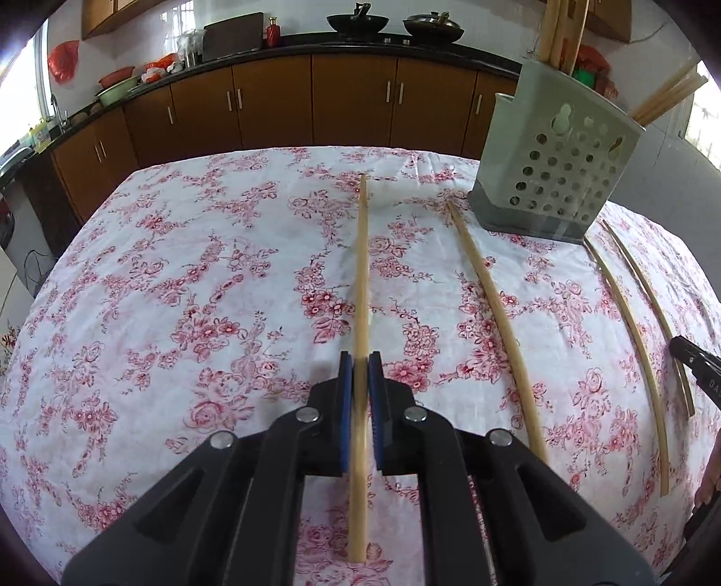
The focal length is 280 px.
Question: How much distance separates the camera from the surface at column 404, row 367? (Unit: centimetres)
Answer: About 13.4 cm.

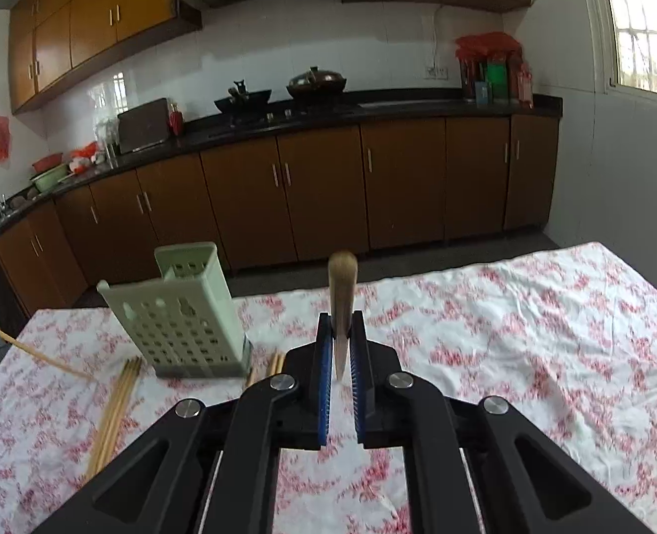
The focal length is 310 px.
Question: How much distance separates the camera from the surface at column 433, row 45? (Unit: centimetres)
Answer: About 151.5 cm.

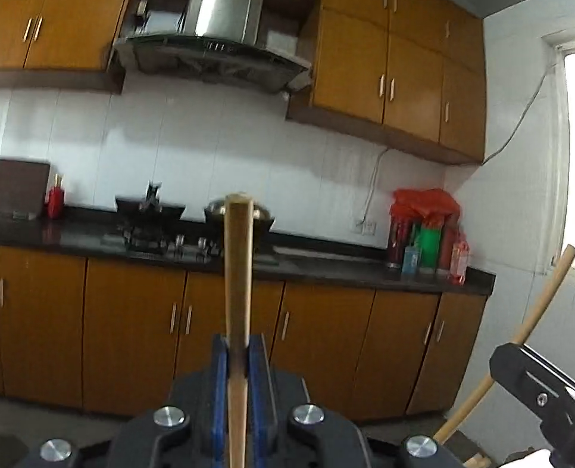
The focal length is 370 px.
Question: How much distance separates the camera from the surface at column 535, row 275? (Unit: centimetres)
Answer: About 152.0 cm.

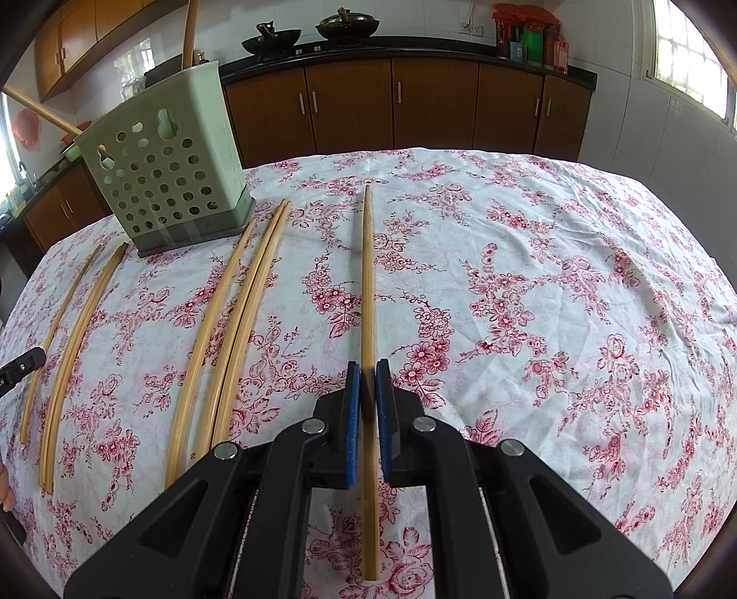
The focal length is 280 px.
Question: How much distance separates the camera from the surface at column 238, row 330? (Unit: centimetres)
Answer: About 14.9 cm.

